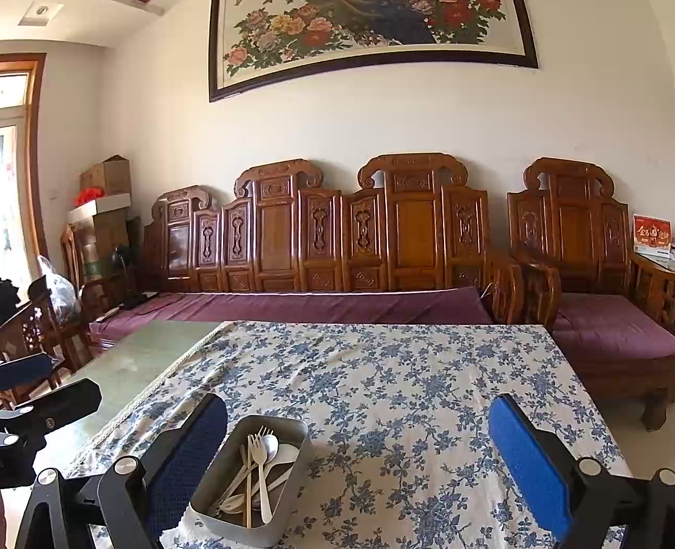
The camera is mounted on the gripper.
With the spot at pixel (332, 54) as zero, what's the depth of the spot at pixel (271, 128)? Measure in metres. Return JSON. -> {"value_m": 0.21}
Does the camera see the spot at pixel (346, 251) from a shorter distance than the spot at pixel (181, 413)? Return JSON. -> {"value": false}
I'd like the distance from the camera to the spot at pixel (341, 147). Measure in metres. Return JSON. -> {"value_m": 1.56}
